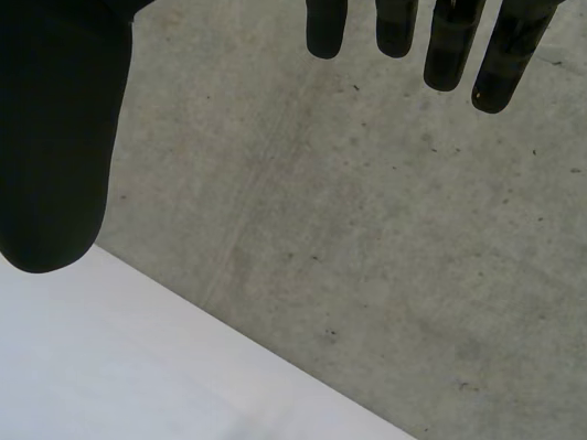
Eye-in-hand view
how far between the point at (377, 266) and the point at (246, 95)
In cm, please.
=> 33.3 cm
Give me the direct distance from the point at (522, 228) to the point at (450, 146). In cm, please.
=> 15.0 cm
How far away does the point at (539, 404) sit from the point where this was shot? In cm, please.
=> 59.5 cm
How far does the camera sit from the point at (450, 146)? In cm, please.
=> 60.3 cm
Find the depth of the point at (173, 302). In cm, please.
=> 70.7 cm
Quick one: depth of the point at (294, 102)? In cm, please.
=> 66.1 cm
